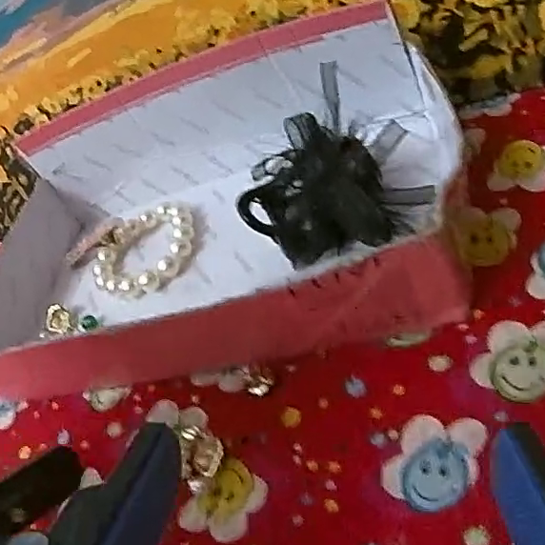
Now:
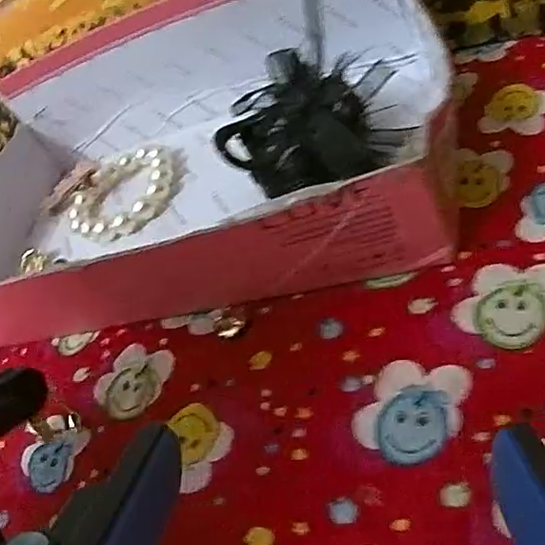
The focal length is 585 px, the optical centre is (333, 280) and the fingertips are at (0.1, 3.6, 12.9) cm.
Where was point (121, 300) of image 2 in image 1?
[150, 359]
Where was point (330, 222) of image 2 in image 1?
[353, 289]
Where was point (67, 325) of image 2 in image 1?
[97, 381]
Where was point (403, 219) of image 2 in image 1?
[420, 281]
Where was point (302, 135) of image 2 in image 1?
[322, 201]
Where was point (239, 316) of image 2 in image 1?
[267, 374]
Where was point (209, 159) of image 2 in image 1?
[228, 218]
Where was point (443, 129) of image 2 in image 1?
[456, 195]
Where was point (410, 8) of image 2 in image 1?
[419, 69]
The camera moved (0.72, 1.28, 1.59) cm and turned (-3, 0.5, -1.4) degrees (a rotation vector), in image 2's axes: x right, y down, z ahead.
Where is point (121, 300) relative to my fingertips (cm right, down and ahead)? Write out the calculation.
Same point in image 1: (150, 359)
Lens distortion: too large to triangulate
Depth by eye: about 25.3 cm
Right of the camera: about -9.6 cm
Down from the camera: about 0.9 cm
Offset = (right, down, depth) - fingertips = (-9.6, 0.9, 25.3) - (0.1, 3.6, 12.9) = (-9.7, -2.7, 12.4) cm
Between the fingers? no
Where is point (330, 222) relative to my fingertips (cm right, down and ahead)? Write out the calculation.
Same point in image 1: (353, 289)
Lens distortion: small
Without the rotation = (353, 289) rotated by (3, -0.5, 1.4) degrees = (348, 259)
Shift in y = 259 - 222 = 37 px
Pixels from centre = 259 - 280 = -21 px
Depth = (focal length * move down - pixels from centre * move ahead) / shift = (585 * 1.28 - (-21) * 1.59) / 37 = (748.8 - (-33.39)) / 37 = 782.19 / 37 = 21.1 cm
Right of the camera = (x - centre x) * depth / focal length = (330 - 333) * 21.1 / 585 = -0.1 cm
Down from the camera = (y - centre y) * depth / focal length = (222 - 280) * 21.1 / 585 = -2.1 cm
Offset = (right, down, depth) - fingertips = (-0.1, -2.1, 21.1) - (0.1, 3.6, 12.9) = (-0.2, -5.7, 8.2) cm
Between the fingers? no
